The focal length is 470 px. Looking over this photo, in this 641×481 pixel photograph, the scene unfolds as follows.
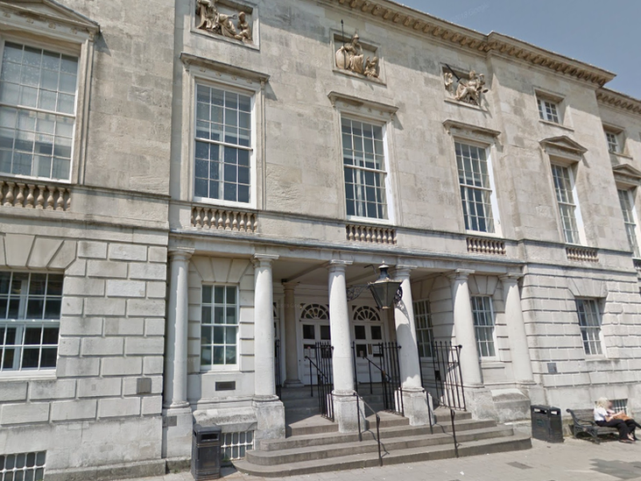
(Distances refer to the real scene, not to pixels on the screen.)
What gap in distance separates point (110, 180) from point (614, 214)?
17.0 m

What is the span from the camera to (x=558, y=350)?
14.1 metres

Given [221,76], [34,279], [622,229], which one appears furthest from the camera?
[622,229]

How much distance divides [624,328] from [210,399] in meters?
14.2

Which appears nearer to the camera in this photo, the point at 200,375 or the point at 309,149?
the point at 200,375

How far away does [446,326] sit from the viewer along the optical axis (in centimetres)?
1402

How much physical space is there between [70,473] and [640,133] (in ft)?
80.1

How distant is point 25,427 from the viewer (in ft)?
28.9

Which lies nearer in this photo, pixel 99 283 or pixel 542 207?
pixel 99 283

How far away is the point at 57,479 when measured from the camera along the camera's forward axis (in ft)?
28.5

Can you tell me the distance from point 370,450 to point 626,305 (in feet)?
38.8

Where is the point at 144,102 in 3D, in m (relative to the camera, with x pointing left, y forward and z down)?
(3.96, 11.07, -3.15)

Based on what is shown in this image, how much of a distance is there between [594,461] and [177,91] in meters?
13.0

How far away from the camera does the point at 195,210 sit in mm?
11126

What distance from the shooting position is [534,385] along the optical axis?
13.6 m

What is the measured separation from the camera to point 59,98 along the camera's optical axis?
35.0ft

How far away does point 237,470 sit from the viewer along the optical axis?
31.3 ft

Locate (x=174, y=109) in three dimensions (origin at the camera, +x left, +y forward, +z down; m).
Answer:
(3.44, 11.52, -3.11)

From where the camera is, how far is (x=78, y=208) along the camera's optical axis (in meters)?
9.95

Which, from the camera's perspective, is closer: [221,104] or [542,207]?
[221,104]

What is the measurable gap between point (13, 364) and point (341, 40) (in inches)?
461

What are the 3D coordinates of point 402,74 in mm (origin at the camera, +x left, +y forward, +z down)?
(-2639, 14836, -5306)

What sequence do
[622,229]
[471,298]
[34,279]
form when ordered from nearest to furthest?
[34,279] < [471,298] < [622,229]
